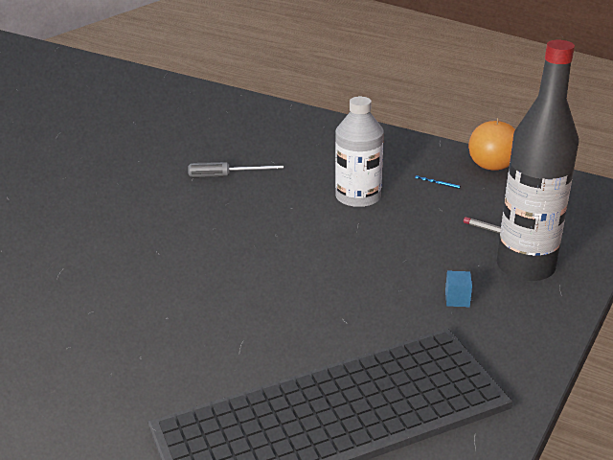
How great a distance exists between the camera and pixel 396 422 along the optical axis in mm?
859

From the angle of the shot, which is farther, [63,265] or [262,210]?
[262,210]

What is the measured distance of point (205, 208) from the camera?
48.68 inches

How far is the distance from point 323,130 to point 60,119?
46.5 centimetres

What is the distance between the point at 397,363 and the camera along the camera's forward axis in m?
0.94

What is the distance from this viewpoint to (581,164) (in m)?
2.75

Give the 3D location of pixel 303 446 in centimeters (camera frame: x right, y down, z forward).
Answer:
(-0.3, 21.3, 83.4)

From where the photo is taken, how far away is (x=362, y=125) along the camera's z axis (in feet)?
3.86

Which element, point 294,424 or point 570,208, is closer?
point 294,424

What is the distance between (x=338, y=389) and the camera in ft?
2.96

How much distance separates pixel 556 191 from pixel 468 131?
1992 mm

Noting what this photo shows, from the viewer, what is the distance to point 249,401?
2.913ft

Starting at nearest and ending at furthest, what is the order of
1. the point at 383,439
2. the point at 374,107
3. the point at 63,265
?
the point at 383,439, the point at 63,265, the point at 374,107

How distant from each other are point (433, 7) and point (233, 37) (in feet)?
3.11

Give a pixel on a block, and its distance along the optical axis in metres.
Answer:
[458,288], 1.023 metres

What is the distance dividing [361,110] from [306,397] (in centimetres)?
44.6

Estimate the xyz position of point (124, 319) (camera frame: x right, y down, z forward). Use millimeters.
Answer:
(-222, 109, 1028)

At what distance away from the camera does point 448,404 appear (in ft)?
2.88
